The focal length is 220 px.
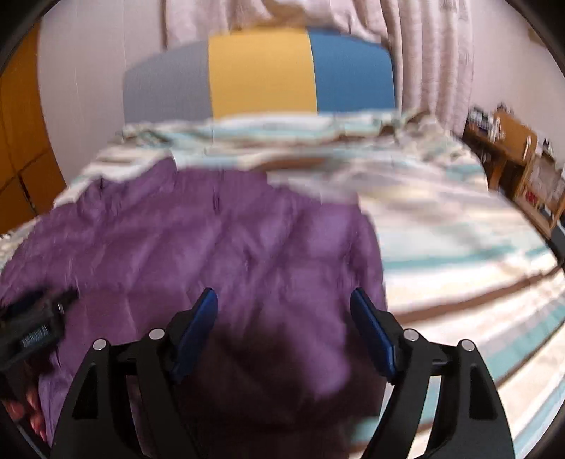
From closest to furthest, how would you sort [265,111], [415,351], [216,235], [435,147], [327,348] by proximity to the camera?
[415,351], [327,348], [216,235], [435,147], [265,111]

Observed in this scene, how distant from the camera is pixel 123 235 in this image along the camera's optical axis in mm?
173

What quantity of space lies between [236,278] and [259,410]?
3.39 inches

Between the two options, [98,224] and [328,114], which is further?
[328,114]

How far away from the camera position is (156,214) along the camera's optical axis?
0.19 meters

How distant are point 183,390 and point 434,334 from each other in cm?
17.4

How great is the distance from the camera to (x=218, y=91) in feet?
2.03

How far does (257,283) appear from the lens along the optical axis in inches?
5.47

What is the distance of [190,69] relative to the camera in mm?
559

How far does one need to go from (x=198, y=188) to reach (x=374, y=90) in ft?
2.83

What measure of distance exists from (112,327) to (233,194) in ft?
0.53

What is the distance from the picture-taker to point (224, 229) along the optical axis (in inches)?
6.59

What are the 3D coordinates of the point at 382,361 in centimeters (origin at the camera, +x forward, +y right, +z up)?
(6.7, 3.9, -4.8)

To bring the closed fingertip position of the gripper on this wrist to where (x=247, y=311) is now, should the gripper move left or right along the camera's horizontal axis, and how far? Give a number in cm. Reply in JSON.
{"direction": "left", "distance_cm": 2.3}

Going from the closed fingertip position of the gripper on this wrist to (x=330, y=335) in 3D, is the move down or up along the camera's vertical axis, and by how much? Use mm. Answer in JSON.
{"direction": "down", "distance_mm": 20}

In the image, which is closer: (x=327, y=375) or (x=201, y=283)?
(x=327, y=375)

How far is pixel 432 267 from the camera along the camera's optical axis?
0.548ft

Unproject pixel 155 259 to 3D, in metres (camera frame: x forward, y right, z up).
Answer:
(0.153, -0.102, -0.018)

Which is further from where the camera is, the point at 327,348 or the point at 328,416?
the point at 327,348

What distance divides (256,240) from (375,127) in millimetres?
753

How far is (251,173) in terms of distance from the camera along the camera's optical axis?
0.23 meters

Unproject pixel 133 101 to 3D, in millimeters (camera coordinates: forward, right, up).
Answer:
(569, -574, 521)

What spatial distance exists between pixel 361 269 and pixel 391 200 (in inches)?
4.59

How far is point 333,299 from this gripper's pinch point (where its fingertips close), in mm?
31

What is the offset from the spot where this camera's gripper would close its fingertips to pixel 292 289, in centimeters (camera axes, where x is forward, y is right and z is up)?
(0.6, 0.6, 0.3)

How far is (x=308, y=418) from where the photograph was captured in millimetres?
82

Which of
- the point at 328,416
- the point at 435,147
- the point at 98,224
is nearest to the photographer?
the point at 328,416
